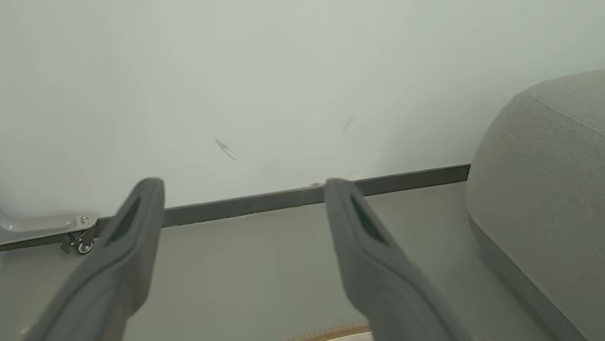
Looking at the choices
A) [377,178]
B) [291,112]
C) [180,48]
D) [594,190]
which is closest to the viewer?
[594,190]

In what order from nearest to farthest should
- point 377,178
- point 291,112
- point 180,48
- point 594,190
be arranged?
point 594,190
point 180,48
point 291,112
point 377,178

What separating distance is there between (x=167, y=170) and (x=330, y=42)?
409mm

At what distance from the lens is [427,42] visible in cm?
81.1

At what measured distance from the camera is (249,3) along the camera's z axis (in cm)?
69.0

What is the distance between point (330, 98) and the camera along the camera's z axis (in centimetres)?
82.3

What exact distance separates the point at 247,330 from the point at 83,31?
572 millimetres

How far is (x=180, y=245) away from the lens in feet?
2.689

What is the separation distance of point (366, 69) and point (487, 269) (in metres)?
0.438

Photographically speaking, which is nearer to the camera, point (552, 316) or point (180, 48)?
point (552, 316)

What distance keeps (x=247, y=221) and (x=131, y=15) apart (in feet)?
1.555

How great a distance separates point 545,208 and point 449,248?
0.943 feet

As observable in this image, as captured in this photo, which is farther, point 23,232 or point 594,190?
point 23,232

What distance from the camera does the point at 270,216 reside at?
901 mm

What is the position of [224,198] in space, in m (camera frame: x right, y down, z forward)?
(-0.172, 0.062, 0.883)

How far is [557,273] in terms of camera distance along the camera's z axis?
1.844ft

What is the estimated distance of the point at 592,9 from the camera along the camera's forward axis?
86.0cm

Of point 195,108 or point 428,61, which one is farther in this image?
point 428,61

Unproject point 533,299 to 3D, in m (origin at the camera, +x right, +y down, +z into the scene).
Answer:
(0.342, 0.192, 0.640)

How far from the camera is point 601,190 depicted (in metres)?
0.497

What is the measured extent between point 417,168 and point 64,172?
0.768 m

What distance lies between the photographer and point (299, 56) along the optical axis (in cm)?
76.1

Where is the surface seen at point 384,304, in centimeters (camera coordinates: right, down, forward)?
(1.4, 2.3, 7.3)
